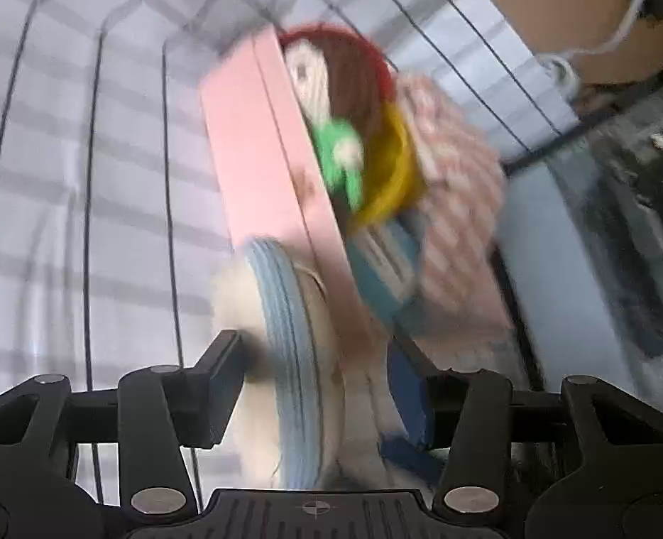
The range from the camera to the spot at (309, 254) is 0.256 m.
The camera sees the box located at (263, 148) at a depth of 0.276 m.
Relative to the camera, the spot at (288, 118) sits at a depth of 0.272 m.
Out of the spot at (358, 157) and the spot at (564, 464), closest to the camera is the spot at (564, 464).
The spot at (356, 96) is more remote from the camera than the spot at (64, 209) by 0.081 m.
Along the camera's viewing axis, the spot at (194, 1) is 0.281 m out.
